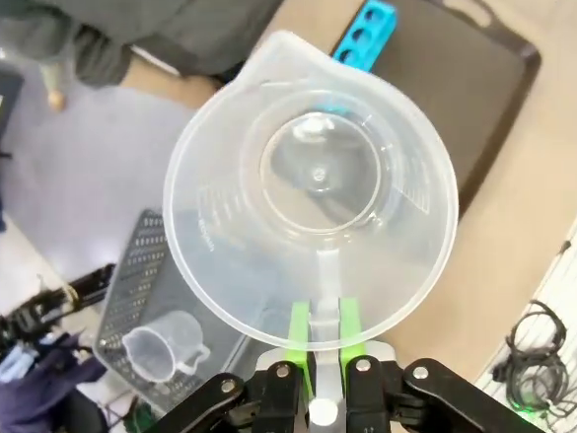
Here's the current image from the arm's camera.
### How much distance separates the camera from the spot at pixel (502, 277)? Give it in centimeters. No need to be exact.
48

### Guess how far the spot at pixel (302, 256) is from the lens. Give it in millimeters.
167

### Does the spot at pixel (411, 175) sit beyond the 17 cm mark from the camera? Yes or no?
no

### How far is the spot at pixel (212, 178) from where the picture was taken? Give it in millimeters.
128

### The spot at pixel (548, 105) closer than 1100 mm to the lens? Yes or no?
yes

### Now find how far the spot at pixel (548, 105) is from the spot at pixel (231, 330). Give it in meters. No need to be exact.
0.65

